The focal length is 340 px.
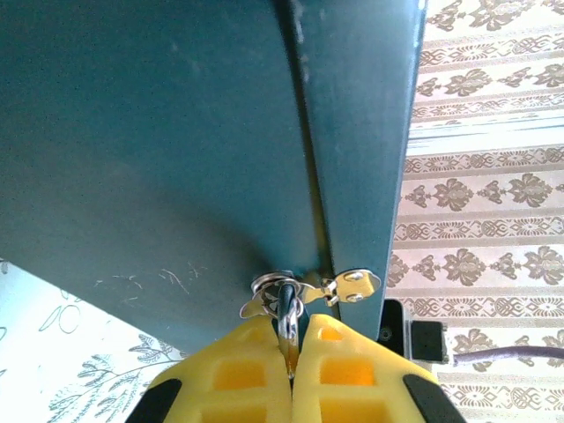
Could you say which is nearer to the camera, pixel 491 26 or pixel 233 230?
pixel 233 230

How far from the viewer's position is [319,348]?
0.243ft

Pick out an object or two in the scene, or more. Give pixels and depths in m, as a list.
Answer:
- small hasp plate (354,283): 0.089 m
- tiny silvery metal padlock (287,310): 0.079 m

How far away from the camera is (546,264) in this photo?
23.58 inches

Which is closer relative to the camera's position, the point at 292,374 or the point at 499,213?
the point at 292,374

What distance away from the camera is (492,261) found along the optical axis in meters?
0.618

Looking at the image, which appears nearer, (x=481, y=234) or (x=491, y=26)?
(x=491, y=26)

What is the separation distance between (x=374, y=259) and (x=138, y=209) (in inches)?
2.04

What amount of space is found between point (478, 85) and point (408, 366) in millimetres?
627

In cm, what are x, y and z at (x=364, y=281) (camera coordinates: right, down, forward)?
(2.1, 1.8, 8.9)

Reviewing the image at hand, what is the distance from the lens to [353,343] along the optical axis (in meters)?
0.077

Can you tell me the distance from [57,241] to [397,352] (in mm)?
181

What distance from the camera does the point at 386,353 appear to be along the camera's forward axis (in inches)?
2.83

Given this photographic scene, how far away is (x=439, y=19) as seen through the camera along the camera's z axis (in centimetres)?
44.3

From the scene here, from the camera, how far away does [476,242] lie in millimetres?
633

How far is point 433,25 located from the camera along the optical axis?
453 millimetres

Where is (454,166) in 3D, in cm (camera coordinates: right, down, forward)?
(34.0, -9.2, 68.5)
